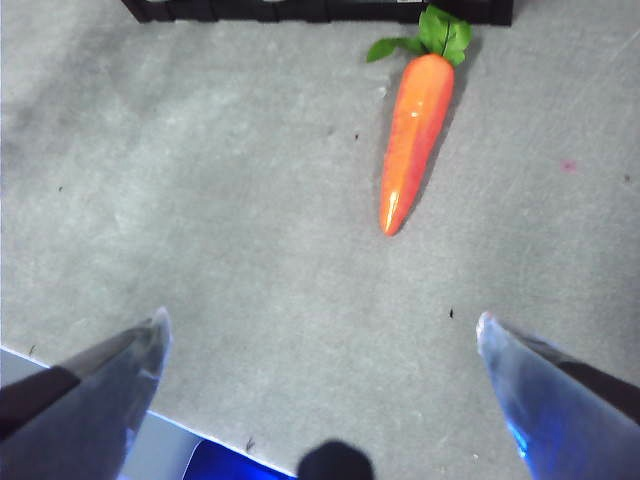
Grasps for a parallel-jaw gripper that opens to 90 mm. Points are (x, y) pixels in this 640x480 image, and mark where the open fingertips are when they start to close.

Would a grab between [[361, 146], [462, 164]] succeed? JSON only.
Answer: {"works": true}

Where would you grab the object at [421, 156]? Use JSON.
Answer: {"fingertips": [[376, 148], [446, 159]]}

